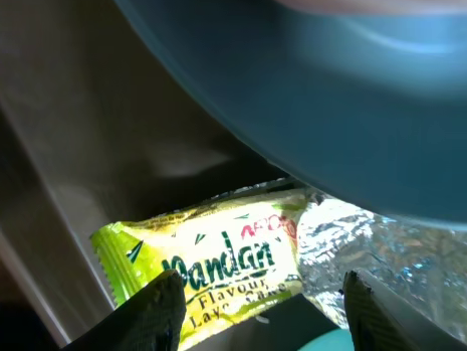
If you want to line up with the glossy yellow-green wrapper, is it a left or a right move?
Left

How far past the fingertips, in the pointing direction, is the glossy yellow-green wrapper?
0.6 inches

